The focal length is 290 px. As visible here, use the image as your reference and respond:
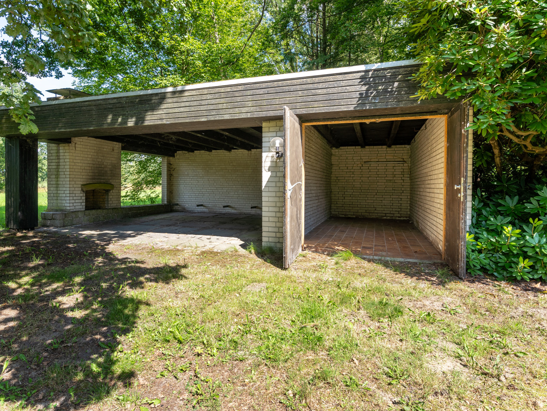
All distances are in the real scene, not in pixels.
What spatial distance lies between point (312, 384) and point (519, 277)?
10.6ft

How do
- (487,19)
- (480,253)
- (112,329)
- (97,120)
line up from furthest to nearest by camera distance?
(97,120)
(480,253)
(487,19)
(112,329)

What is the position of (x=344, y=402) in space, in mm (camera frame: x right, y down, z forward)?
(413, 1155, 1768)

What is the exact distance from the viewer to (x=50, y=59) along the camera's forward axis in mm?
8552

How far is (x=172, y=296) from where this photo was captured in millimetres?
3180

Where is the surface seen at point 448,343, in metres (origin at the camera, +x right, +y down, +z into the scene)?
(1.35, 1.08, 2.39)

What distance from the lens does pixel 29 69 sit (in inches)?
117

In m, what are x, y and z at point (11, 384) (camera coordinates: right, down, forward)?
(-1.69, 1.15, 1.80)

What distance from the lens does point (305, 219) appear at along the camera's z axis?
682 centimetres

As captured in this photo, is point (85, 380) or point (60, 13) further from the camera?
point (60, 13)

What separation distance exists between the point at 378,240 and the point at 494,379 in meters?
4.28

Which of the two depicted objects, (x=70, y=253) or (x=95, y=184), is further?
(x=95, y=184)

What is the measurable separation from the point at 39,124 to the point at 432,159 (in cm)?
822

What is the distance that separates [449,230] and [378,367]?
9.49 feet

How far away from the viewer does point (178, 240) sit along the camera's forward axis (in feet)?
19.8

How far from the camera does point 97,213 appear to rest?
8.28 meters

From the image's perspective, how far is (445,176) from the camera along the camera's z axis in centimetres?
445

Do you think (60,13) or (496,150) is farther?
(496,150)

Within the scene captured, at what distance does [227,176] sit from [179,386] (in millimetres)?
9966

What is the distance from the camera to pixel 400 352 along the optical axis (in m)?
2.26

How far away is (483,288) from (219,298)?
9.97 ft

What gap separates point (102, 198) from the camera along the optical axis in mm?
8811

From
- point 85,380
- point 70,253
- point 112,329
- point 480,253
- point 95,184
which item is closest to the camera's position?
point 85,380
